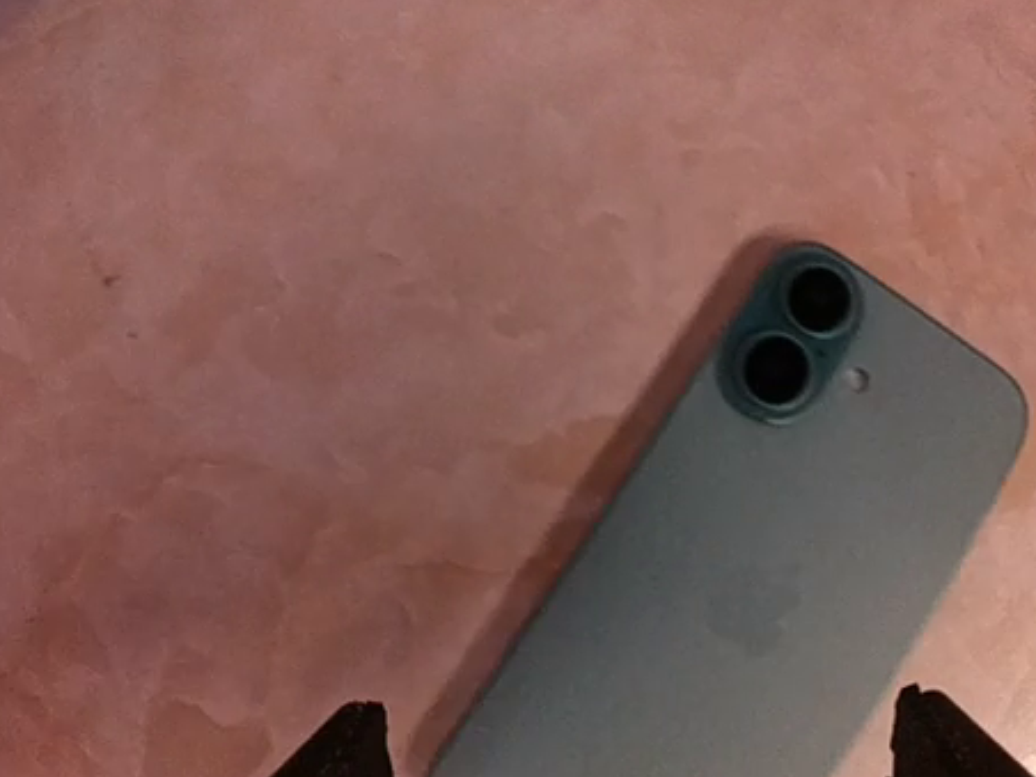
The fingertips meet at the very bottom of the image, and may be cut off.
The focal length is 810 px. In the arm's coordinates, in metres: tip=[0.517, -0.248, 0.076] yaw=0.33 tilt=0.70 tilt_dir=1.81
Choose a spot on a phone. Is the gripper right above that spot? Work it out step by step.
Phone: at (725, 631)
Where the gripper would land: (620, 667)
Offset right in the image ~ 0.021 m
Offset up in the image ~ 0.006 m
Image right, in the arm's axes = (cos(yaw), sin(yaw)) = (cos(0.33), sin(0.33)) = (0.946, 0.324)
Image up, in the arm's axes = (-sin(yaw), cos(yaw)) = (-0.324, 0.946)
Move = offset right * image right + offset up * image up = 0.021 * (0.946, 0.324) + 0.006 * (-0.324, 0.946) = (0.018, 0.012) m
Target = tip + move = (0.517, -0.248) + (0.018, 0.012) = (0.535, -0.236) m
Length of the move = sqrt(0.018**2 + 0.012**2) = 0.022 m
Lined up (within 0.02 m)? 0.022 >= 0.02, so no
